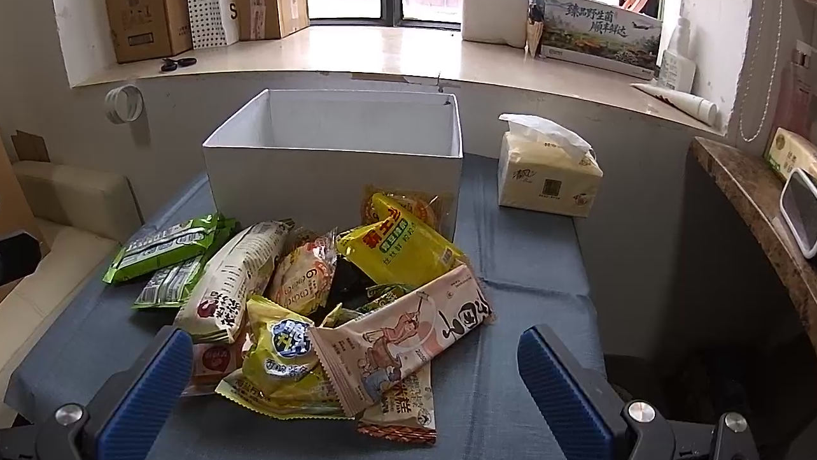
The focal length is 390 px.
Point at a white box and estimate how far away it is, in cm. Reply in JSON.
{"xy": [300, 154], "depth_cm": 40.0}
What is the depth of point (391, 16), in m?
1.04
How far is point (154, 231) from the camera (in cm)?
48.8
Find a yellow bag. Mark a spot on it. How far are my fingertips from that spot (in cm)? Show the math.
Where the fingertips would meet: at (354, 325), depth ~ 12.9 cm
Yellow bag: at (396, 249), depth ~ 36.6 cm
Ahead = object depth - fingertip depth = 36.6 - 12.9 = 23.7 cm
Right of the fingertips ~ 4.1 cm
Down from the fingertips ~ -0.7 cm
Distance = sqrt(ahead**2 + right**2 + down**2) = sqrt(23.7**2 + 4.1**2 + (-0.7)**2) = 24.1 cm
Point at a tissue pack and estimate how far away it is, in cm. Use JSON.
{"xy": [548, 171], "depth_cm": 45.6}
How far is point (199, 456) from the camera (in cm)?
24.9
